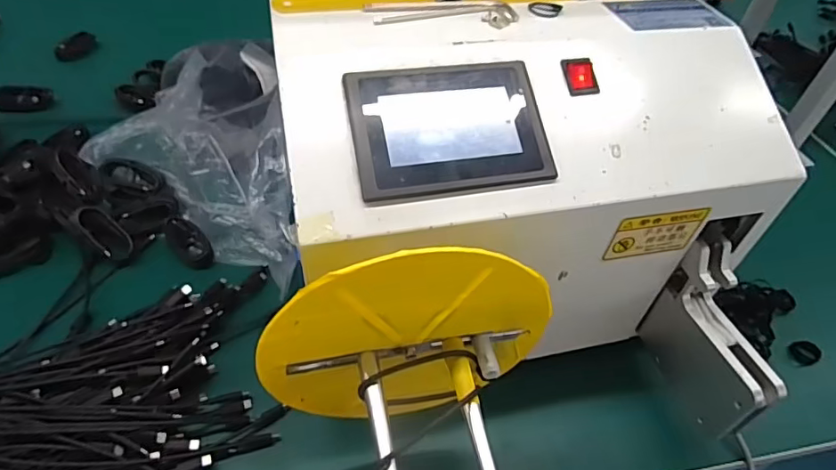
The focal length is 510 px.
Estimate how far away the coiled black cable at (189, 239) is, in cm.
59.9
